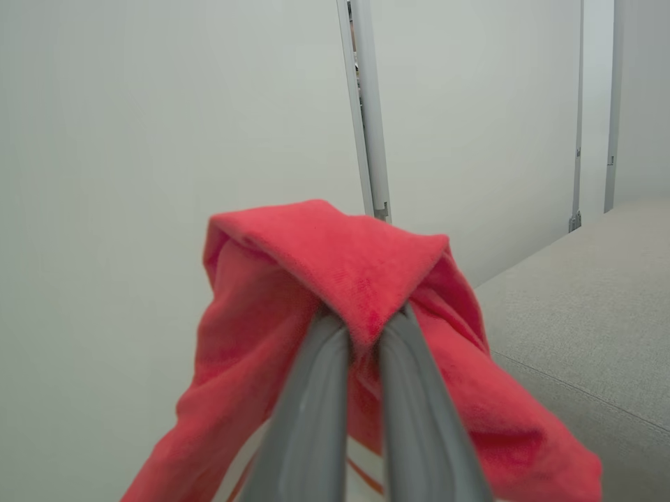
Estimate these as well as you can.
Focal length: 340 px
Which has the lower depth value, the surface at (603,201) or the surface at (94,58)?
The surface at (94,58).

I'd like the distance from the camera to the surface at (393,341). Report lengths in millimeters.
71 millimeters.

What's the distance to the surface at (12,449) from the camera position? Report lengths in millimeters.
495 millimeters.

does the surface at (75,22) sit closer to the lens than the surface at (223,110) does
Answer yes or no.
Yes.

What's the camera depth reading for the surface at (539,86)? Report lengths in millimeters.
1024 millimeters.

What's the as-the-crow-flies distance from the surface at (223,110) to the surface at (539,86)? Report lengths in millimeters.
1014 millimeters.

